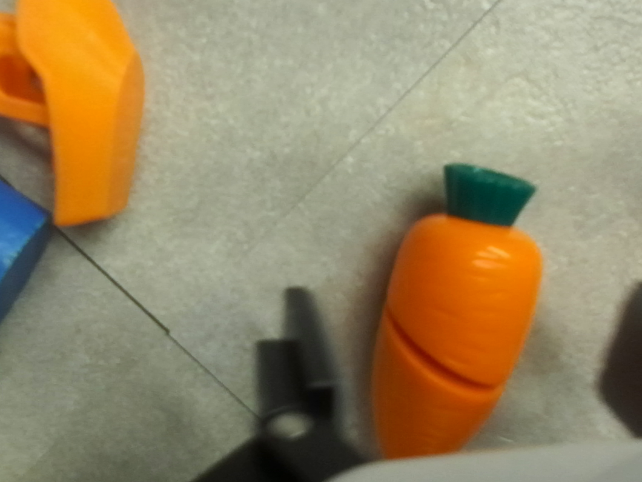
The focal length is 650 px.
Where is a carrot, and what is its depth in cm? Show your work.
Pixel: (466, 274)
Endpoints: (386, 301), (527, 334)
Size in the image = sqrt((527 - 386)^2 + (334 - 301)^2) = 145 px
True size ≈ 3.3 cm
Depth = focal length * true size / size in the image = 650 * 3.3 / 145 = 14.8 cm
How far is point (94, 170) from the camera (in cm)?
15.1
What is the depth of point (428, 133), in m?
0.167
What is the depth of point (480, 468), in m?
0.080
